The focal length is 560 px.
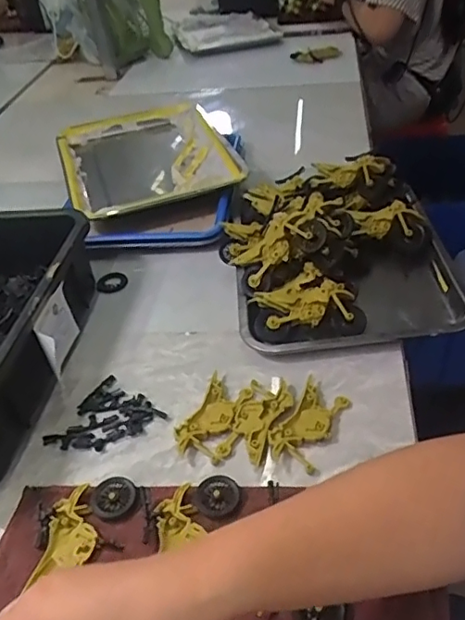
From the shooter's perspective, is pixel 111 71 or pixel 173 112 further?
pixel 111 71

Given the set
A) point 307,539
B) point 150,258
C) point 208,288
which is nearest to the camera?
point 307,539

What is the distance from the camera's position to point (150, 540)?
44.2 centimetres

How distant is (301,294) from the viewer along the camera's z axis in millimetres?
625

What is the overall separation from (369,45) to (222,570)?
1715 mm

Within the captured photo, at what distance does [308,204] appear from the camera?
2.309 ft

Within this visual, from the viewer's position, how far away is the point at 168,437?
0.54 metres

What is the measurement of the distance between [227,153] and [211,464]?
22.26 inches

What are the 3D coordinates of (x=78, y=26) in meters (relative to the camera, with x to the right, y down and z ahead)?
(-0.405, -0.752, 1.540)

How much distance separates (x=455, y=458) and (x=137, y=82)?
4.301ft

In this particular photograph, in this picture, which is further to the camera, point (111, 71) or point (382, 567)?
point (111, 71)

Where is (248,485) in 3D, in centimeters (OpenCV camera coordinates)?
(1.5, 15.4, 48.7)

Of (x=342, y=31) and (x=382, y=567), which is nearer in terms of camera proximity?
(x=382, y=567)

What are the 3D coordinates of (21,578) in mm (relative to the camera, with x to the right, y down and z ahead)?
(-163, 209, 445)

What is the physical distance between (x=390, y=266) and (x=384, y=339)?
0.17 metres

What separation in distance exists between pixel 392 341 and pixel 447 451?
24.4 centimetres

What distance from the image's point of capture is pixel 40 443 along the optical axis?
0.56 metres

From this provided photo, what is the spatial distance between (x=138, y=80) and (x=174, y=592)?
1.35 metres

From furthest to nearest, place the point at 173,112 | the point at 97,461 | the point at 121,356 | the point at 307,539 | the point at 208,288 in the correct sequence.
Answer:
the point at 173,112, the point at 208,288, the point at 121,356, the point at 97,461, the point at 307,539

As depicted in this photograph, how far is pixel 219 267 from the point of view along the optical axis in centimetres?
73.4

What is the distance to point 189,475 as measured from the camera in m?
0.51

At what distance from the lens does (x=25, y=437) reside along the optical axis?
1.837ft

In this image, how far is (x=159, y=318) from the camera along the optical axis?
69.6 cm
